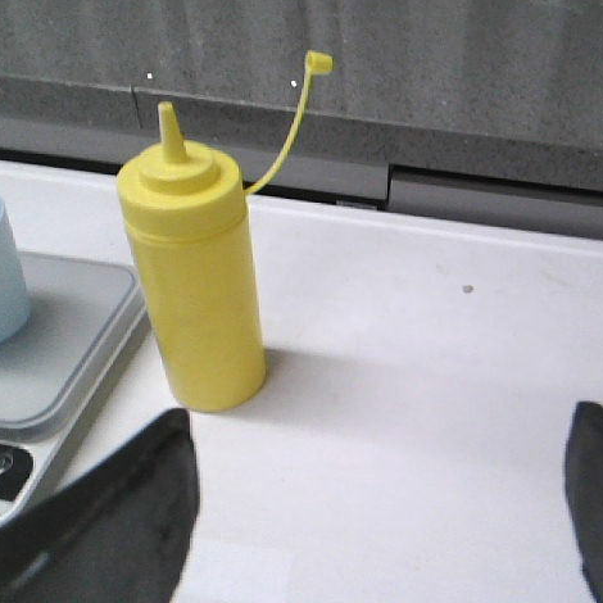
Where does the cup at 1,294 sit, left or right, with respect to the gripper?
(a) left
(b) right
(a)
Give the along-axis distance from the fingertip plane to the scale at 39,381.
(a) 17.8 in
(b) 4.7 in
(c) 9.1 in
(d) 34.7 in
(c)
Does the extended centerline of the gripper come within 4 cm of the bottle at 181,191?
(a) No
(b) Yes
(a)
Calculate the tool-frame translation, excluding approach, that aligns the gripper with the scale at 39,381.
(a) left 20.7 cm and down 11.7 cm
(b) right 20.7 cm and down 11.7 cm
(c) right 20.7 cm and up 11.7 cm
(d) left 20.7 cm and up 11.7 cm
(a)
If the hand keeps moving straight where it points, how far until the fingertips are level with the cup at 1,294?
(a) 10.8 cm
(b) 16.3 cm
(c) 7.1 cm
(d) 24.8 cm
(d)
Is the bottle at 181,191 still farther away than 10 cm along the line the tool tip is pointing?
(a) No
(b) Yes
(b)
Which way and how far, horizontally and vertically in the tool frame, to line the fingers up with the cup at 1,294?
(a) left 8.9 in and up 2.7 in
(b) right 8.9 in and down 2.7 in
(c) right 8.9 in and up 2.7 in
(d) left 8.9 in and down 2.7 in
(d)
